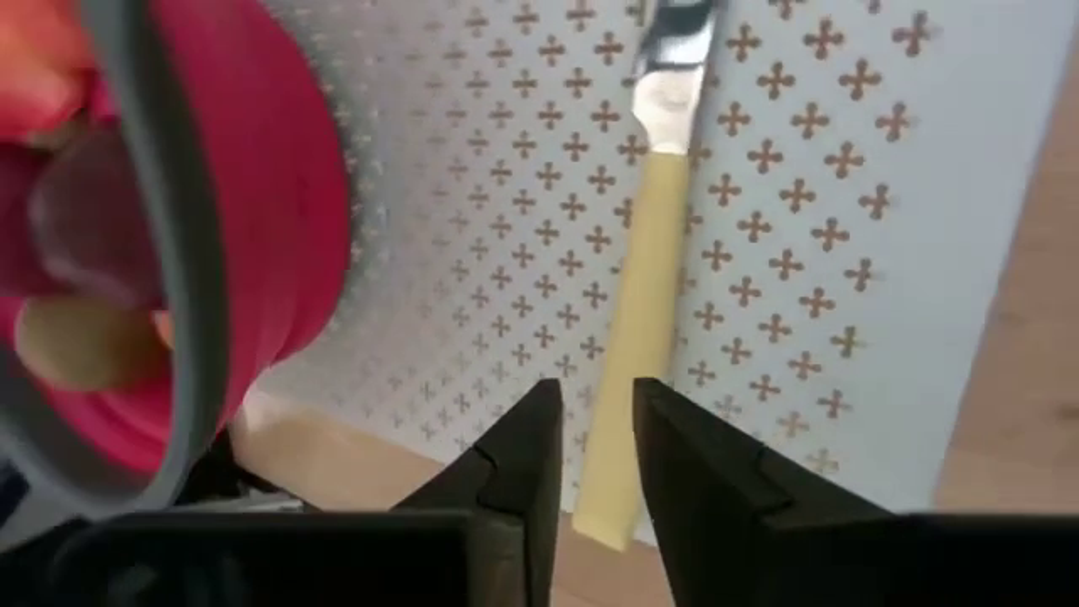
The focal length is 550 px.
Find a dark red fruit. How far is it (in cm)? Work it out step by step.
Position in the image: (88, 216)
Endpoints: (69, 146), (109, 299)
Apparent size = √((109 - 69)² + (299 - 146)²) = 158 px
True size ≈ 3.9 cm
Depth = focal length · true size / apparent size = 550 · 3.9 / 158 = 13.6 cm
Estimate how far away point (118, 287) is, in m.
0.139
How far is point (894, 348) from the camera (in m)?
0.113
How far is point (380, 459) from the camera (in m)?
0.448
